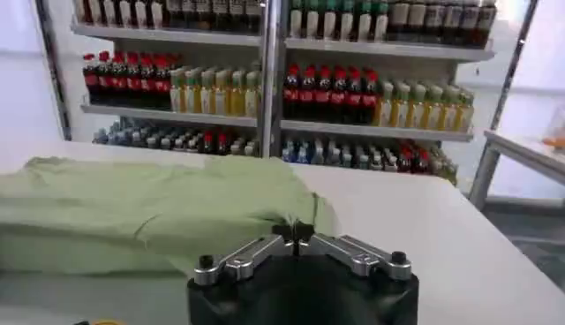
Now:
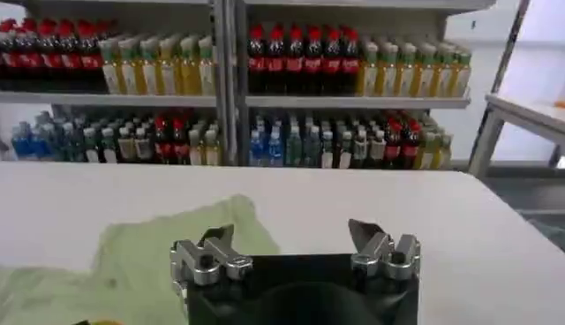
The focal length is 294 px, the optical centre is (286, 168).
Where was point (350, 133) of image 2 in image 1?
[366, 157]
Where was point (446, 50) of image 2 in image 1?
[452, 92]
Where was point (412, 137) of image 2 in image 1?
[422, 164]
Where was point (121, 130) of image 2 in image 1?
[176, 140]
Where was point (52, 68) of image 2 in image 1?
[132, 89]
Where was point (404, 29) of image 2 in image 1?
[418, 73]
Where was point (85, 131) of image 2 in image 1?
[147, 139]
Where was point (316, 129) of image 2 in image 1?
[337, 151]
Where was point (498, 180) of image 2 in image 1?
[512, 217]
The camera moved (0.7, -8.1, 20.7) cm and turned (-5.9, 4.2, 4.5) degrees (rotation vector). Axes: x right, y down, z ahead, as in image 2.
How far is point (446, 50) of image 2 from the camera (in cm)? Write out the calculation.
Same point in image 1: (452, 92)
Lens distortion: small
With the camera's turn undone = (452, 92) rotated by (5.9, -4.2, -4.5) degrees = (422, 50)
Shift in x = 422 - 446 = -24 px
Pixels from centre = 422 - 286 = 136 px
Depth = (focal length * move right - pixels from centre * move ahead) / shift = (294 * 0.7 - 136 * 20.7) / (-24) = (205.8 - 2815.2) / (-24) = -2609.4 / (-24) = 108.7 cm
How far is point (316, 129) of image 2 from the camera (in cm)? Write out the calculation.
Same point in image 1: (337, 151)
Lens distortion: small
With the camera's turn undone = (337, 151) rotated by (5.9, -4.2, -4.5) degrees = (313, 118)
Shift in y = 118 - 129 = -11 px
Pixels from centre = 118 - 168 = -50 px
Depth = (focal length * move down - pixels from centre * move ahead) / shift = (294 * (-8.1) - (-50) * 20.7) / (-11) = (-2381.4 - (-1035)) / (-11) = -1346.4 / (-11) = 122.4 cm
